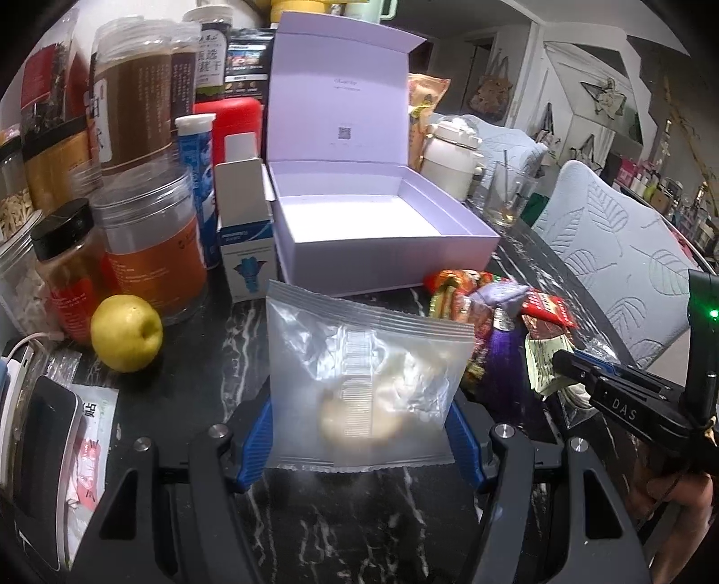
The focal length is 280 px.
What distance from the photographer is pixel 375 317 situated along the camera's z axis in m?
0.101

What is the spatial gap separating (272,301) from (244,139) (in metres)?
0.219

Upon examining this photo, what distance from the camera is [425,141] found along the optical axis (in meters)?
0.404

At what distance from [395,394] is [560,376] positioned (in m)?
0.163

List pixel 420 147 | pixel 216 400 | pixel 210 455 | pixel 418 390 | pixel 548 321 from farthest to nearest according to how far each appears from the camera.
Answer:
pixel 420 147
pixel 548 321
pixel 216 400
pixel 418 390
pixel 210 455

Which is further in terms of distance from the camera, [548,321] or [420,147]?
[420,147]

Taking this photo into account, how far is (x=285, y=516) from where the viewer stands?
0.113m

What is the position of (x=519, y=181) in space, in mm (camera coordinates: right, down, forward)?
(283, -215, 389)

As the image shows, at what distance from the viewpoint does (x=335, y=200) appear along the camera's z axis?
384 millimetres

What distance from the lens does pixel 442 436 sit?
0.093m

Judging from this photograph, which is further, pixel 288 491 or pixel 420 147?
pixel 420 147

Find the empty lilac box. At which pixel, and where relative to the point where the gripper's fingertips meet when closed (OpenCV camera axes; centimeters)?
(386, 249), offset (2.4, -7.9, 9.5)

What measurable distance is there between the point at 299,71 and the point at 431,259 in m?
0.332

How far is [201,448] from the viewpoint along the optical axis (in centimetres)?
6.2

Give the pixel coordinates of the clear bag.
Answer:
(364, 382)

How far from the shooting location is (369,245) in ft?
0.708

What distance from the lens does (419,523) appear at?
11.9 cm

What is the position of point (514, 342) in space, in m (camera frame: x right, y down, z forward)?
(0.112, 0.027, 0.173)

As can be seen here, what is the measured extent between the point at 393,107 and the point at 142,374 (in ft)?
1.550
